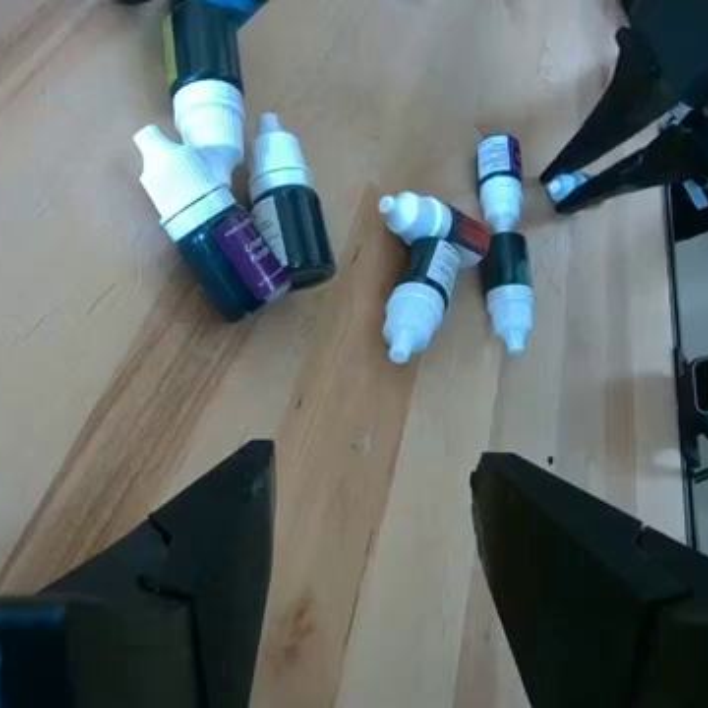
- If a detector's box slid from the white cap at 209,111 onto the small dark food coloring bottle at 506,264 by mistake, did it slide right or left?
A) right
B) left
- A
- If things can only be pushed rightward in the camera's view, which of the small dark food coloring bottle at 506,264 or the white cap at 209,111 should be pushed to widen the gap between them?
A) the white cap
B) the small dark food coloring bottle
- B
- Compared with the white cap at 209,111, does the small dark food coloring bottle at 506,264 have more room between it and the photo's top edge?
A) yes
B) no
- A
